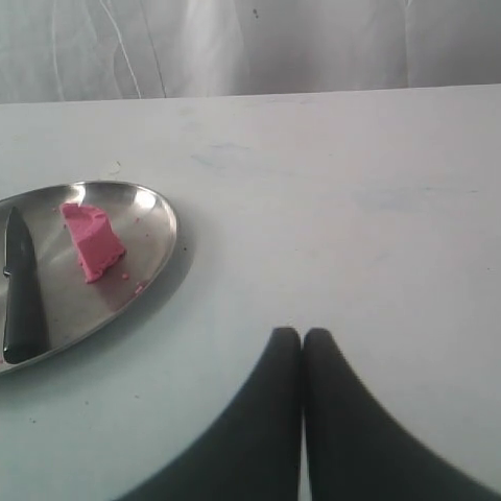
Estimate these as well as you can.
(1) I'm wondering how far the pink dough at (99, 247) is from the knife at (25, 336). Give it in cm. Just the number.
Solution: 9.6
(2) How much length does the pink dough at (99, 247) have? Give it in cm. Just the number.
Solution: 6.2
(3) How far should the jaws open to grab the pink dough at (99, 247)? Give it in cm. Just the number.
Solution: 3.3
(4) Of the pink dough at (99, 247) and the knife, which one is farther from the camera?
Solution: pink dough
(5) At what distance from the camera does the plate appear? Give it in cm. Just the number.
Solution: 42.4
